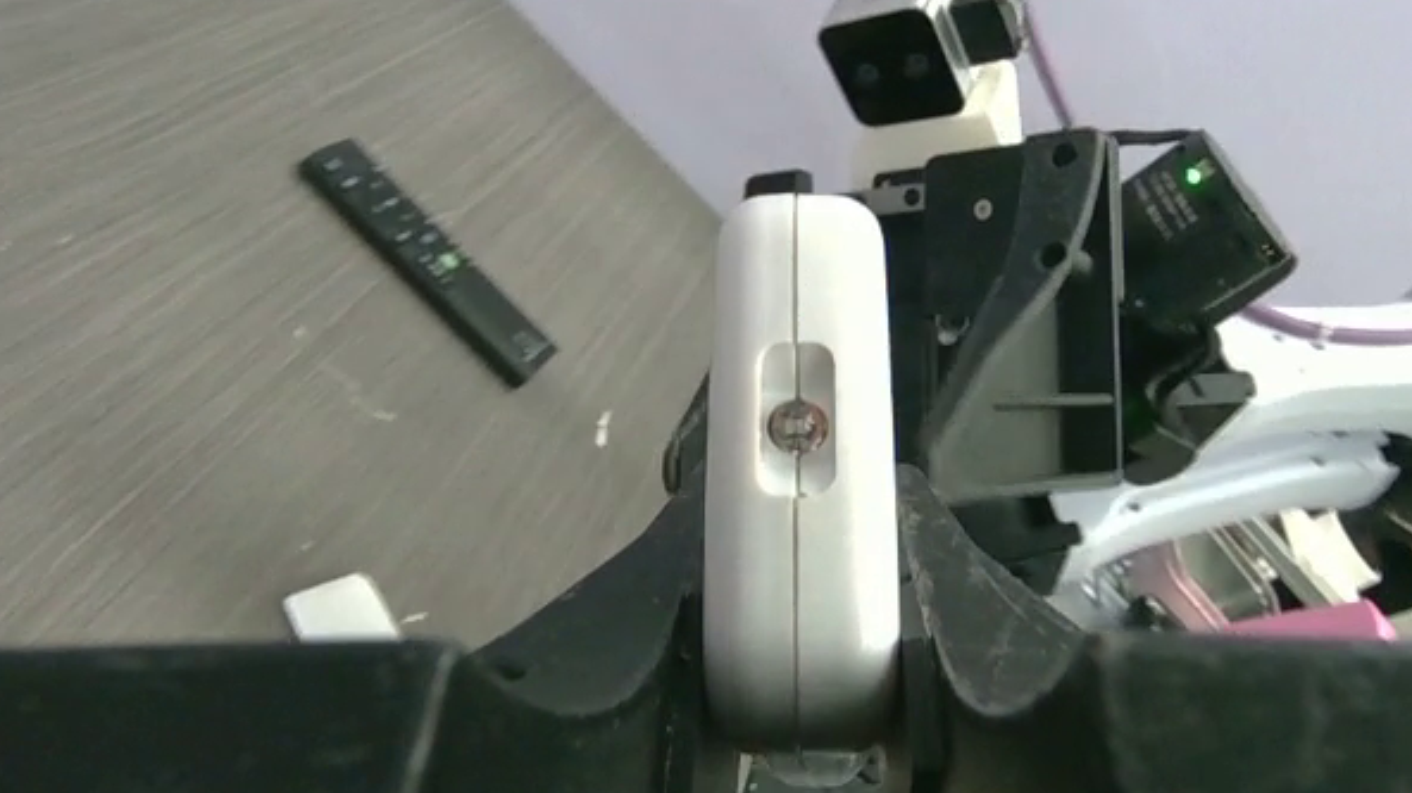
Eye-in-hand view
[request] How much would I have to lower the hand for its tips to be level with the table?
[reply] 28.4 cm
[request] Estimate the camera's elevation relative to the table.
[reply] 36.3 cm
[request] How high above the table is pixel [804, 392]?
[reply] 31.8 cm
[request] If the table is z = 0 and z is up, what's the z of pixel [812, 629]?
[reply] 31.1 cm
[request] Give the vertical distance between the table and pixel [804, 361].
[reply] 31.8 cm
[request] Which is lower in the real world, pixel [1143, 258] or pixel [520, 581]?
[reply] Pixel [520, 581]
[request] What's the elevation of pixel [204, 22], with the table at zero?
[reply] 0.0 cm
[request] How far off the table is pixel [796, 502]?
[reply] 31.4 cm
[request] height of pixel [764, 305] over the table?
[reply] 31.8 cm
